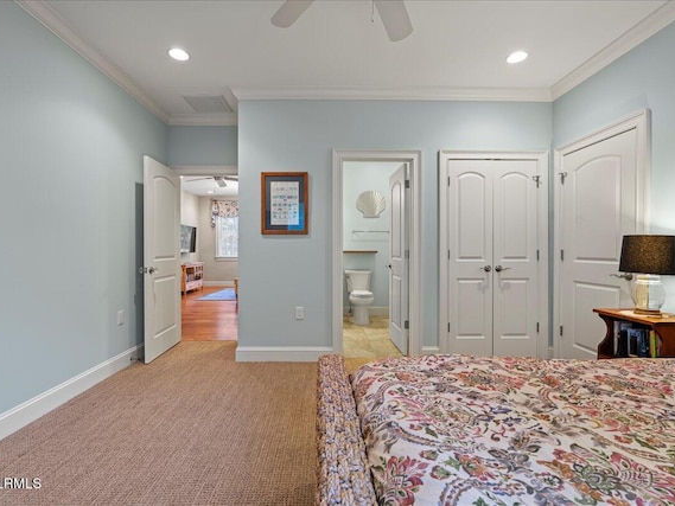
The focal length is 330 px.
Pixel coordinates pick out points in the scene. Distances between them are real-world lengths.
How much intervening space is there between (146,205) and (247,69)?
1568 mm

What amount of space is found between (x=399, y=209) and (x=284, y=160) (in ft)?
4.43

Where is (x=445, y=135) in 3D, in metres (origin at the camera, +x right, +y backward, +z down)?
(1.05, -3.25, -1.15)

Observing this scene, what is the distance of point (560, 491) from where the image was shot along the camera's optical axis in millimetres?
605

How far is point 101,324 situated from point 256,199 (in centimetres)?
170

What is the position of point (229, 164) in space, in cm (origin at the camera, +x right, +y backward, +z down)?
(-126, -375, -104)

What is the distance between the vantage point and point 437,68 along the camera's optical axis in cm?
284

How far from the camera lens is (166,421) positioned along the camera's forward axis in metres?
2.05

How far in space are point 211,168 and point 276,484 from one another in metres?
3.27

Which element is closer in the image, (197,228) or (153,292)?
(153,292)

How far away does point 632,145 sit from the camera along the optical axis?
95.3 inches

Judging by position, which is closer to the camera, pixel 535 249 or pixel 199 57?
pixel 199 57

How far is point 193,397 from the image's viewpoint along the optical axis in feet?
7.83

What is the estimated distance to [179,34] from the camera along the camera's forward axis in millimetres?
2330

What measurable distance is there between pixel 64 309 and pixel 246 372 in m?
1.44

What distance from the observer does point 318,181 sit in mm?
3198

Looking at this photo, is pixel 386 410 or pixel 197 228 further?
pixel 197 228

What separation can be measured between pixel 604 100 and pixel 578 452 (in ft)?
9.91

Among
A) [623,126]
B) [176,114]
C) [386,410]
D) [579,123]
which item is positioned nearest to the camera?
[386,410]

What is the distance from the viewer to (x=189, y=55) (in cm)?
258

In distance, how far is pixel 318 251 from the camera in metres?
3.20

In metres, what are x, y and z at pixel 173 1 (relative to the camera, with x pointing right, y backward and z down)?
(-1.04, -2.02, -1.59)

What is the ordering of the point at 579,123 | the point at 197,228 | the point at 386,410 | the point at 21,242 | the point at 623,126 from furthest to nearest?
the point at 197,228
the point at 579,123
the point at 623,126
the point at 21,242
the point at 386,410
